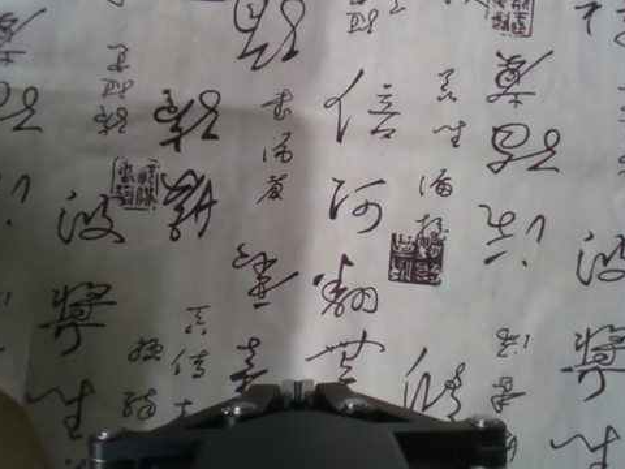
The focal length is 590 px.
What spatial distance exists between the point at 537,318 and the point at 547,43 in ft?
0.540

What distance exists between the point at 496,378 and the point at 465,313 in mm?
41

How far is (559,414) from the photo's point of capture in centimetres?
34.4

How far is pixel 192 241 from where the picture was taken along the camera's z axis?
0.350 metres

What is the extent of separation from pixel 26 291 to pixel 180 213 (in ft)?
0.333

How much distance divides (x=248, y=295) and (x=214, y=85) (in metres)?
0.128

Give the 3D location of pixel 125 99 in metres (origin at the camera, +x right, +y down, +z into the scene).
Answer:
(-0.112, -0.081, 0.353)

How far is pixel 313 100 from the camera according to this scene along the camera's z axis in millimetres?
353

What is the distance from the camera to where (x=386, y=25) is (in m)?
0.356

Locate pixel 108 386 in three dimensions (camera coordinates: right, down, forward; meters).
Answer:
(-0.119, 0.089, 0.346)

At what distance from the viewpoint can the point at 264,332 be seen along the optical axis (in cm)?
34.8

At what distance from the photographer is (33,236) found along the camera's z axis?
35.1 cm

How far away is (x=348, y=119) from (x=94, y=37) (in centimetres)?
16.2

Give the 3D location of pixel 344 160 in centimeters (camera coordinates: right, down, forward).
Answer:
(1.9, -4.4, 35.2)

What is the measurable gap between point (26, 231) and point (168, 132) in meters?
0.103

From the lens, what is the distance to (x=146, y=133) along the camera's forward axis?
0.353 meters

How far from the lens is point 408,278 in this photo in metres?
0.349

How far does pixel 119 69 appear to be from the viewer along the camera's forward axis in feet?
1.165
